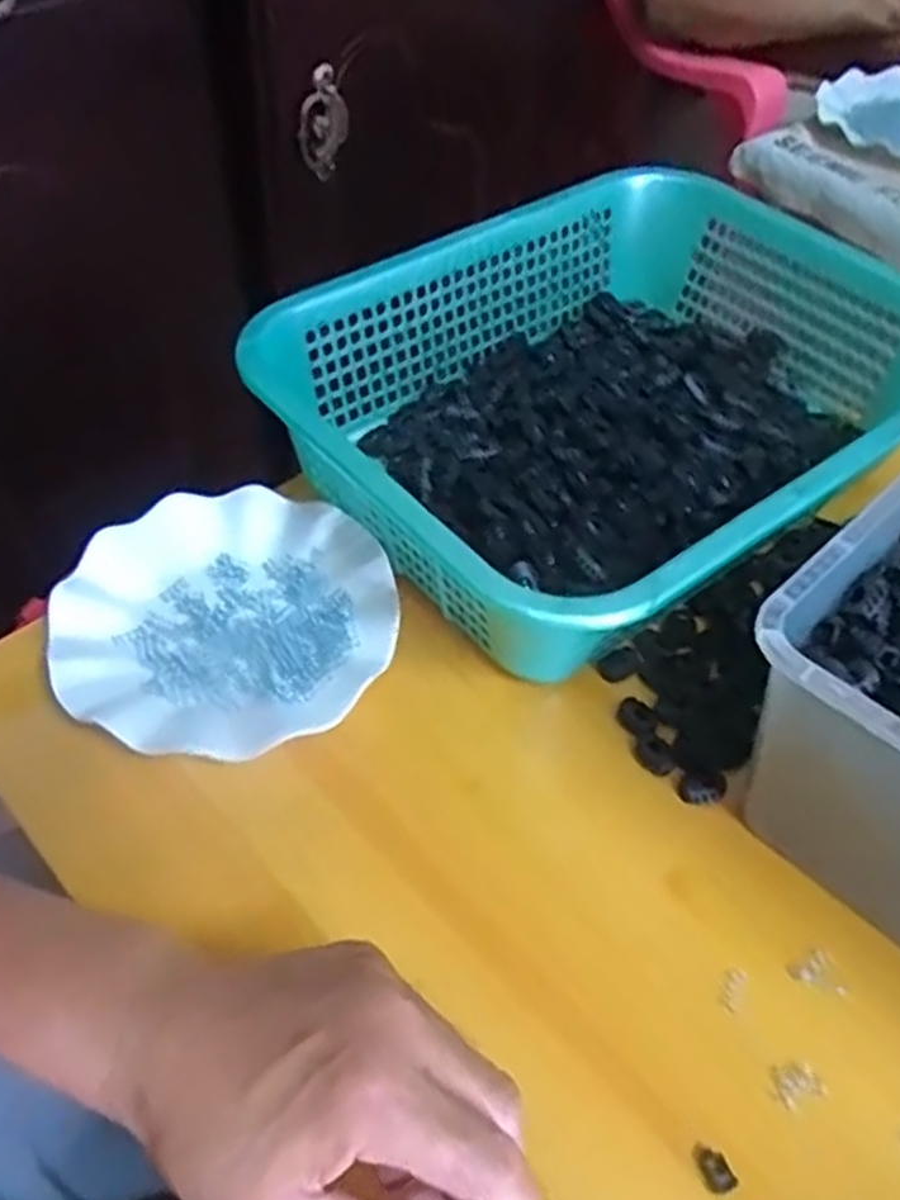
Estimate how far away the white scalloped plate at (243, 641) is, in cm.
52.8
